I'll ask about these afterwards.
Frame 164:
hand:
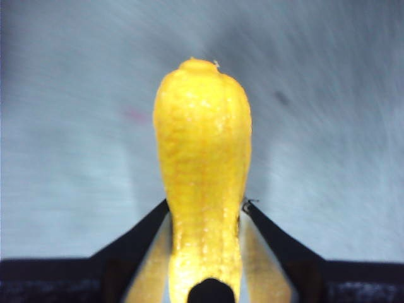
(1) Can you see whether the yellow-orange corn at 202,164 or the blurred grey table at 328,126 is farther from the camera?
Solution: The blurred grey table
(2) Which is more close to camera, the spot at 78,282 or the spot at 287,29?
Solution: The spot at 78,282
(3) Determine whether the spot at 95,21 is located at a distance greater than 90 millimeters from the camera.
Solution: Yep
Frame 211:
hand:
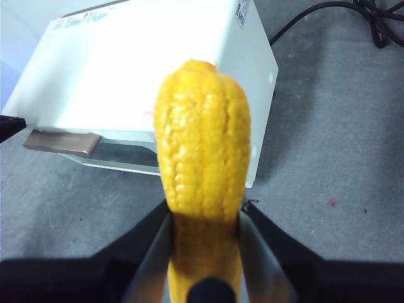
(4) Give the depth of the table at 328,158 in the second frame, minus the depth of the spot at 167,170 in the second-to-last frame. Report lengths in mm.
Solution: 281 millimeters
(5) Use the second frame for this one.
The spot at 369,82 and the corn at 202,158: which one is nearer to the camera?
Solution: The corn at 202,158
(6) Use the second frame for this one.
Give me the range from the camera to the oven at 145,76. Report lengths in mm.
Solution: 323 millimeters
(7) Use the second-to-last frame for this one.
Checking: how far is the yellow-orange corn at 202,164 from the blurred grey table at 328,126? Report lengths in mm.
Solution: 101 millimeters
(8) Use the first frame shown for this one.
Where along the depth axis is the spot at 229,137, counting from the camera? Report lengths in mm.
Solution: 113 millimeters
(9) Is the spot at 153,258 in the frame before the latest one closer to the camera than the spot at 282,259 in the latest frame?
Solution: Nope
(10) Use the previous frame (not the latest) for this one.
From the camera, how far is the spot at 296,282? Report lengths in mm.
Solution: 83 millimeters
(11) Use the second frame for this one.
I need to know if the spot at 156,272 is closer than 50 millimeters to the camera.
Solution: Nope
